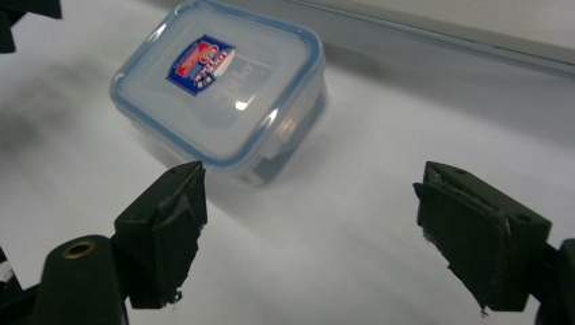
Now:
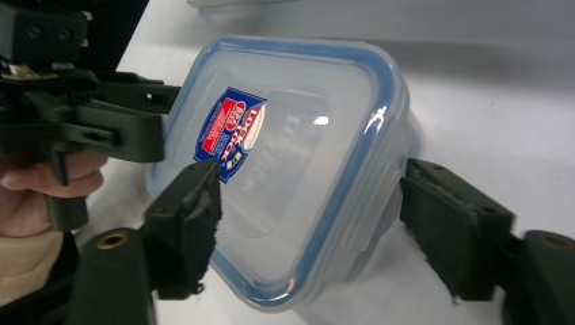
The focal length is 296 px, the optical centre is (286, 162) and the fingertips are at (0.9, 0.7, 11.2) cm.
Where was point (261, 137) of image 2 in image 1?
[228, 69]
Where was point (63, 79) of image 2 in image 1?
out of view
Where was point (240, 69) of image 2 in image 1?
[216, 24]
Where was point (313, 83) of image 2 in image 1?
[270, 44]
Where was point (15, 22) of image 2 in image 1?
out of view
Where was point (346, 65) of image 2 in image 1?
[293, 37]
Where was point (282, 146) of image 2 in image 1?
[244, 77]
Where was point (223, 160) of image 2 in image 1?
[194, 81]
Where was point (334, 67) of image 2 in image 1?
[285, 37]
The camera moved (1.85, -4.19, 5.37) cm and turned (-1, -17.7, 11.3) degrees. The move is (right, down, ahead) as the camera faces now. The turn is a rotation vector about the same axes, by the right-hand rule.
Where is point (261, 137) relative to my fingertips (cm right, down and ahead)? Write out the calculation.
In image 1: (228, 69)
Lens distortion: small
Corrected for the turn = (228, 69) rotated by (1, 17.7, -11.3) degrees = (302, 69)
Disparity in y = 69 - 137 = -68 px
Pixels from centre = 69 - 162 = -93 px
Depth = (focal length * move down - pixels from centre * move ahead) / disparity = (296 * (-4.19) - (-93) * 5.37) / (-68) = (-1240.24 - (-499.41)) / (-68) = -740.83 / (-68) = 10.9 cm
Right of the camera = (x - centre x) * depth / focal length = (261 - 286) * 10.9 / 296 = -0.9 cm
Down from the camera = (y - centre y) * depth / focal length = (137 - 162) * 10.9 / 296 = -0.9 cm
From the fingertips = (right, down, depth) - fingertips = (-0.9, -0.9, 10.9) - (0.9, 0.7, 11.2) = (-1.8, -1.6, -0.3) cm
Would closing now pinch that exact spot? maybe
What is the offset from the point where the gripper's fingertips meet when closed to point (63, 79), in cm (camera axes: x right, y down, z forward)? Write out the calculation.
In image 1: out of view, so can't triangulate
Depth by eye ≈ 18.3 cm
Right of the camera ≈ -14.0 cm
Down from the camera ≈ -5.2 cm
From the fingertips = (right, down, depth) - fingertips = (-14.0, -5.2, 18.3) - (0.9, 0.7, 11.2) = (-14.9, -5.9, 7.1) cm
Would closing now pinch that exact spot? no
